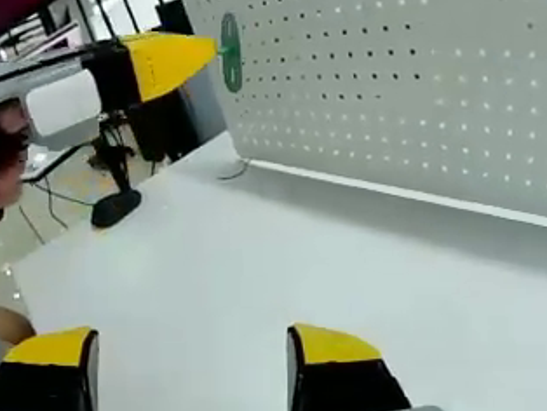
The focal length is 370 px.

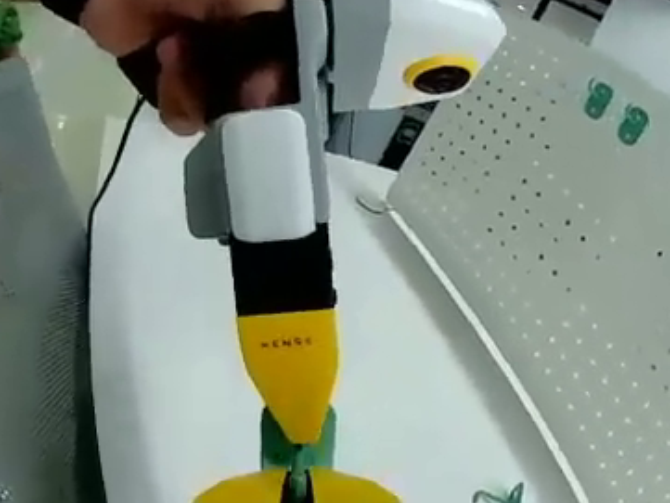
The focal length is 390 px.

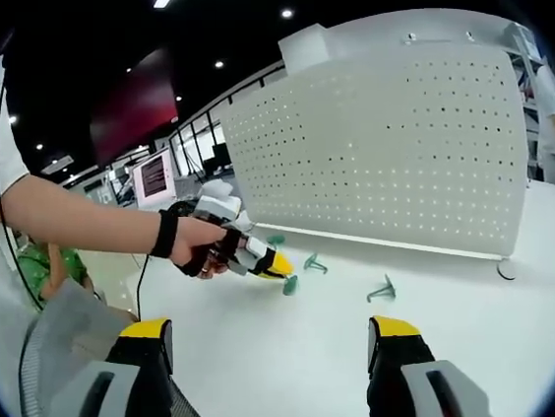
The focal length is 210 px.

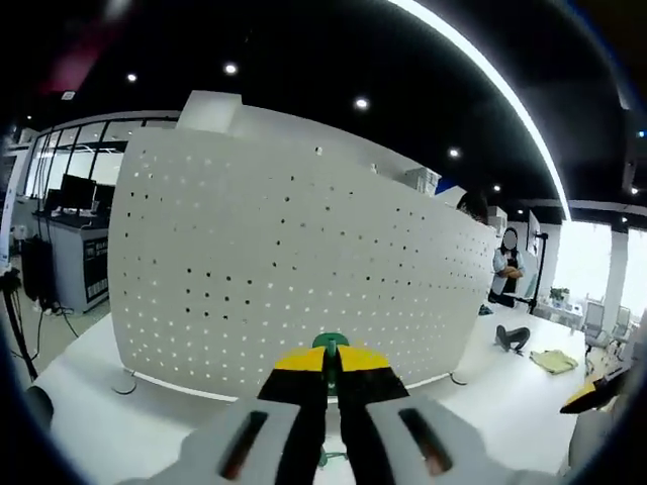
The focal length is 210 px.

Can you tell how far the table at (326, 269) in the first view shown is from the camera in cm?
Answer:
Judging by eye, the table at (326, 269) in the first view shown is 38.3 cm from the camera.
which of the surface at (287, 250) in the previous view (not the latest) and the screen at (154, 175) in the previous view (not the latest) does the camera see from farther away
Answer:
Depth comparison of the surface at (287, 250) in the previous view (not the latest) and the screen at (154, 175) in the previous view (not the latest): the farther is the screen at (154, 175) in the previous view (not the latest).
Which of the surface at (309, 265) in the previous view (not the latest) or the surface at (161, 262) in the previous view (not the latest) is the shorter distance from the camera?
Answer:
Between the surface at (309, 265) in the previous view (not the latest) and the surface at (161, 262) in the previous view (not the latest), the one more in the foreground is the surface at (309, 265) in the previous view (not the latest).
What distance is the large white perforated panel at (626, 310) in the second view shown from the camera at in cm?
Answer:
Measured from the camera, the large white perforated panel at (626, 310) in the second view shown is 31.2 cm away.
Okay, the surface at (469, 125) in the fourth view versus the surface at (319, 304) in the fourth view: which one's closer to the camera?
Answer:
Of the surface at (469, 125) in the fourth view and the surface at (319, 304) in the fourth view, the camera is closer to the surface at (319, 304) in the fourth view.
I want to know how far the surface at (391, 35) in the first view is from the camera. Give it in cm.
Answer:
The camera is separated from the surface at (391, 35) in the first view by 33.5 cm.
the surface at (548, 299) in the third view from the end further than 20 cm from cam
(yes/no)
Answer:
Yes
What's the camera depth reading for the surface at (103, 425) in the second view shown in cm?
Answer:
The z-distance from the camera to the surface at (103, 425) in the second view shown is 19.1 cm.
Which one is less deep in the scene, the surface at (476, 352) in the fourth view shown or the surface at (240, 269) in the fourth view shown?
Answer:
Comparing the surface at (476, 352) in the fourth view shown and the surface at (240, 269) in the fourth view shown, the smaller distance from the camera belongs to the surface at (240, 269) in the fourth view shown.
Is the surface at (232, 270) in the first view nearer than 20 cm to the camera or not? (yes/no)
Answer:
No
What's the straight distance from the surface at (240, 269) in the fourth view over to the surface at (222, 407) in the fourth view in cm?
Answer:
The surface at (240, 269) in the fourth view and the surface at (222, 407) in the fourth view sit about 22.2 cm from each other.
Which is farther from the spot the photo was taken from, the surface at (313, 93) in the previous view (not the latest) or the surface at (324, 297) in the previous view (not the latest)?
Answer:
Between the surface at (324, 297) in the previous view (not the latest) and the surface at (313, 93) in the previous view (not the latest), the one that lies farther from the camera is the surface at (313, 93) in the previous view (not the latest).
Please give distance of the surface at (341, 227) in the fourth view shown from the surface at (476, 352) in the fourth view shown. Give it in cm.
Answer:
Going straight from the surface at (341, 227) in the fourth view shown to the surface at (476, 352) in the fourth view shown covers 67.3 cm.
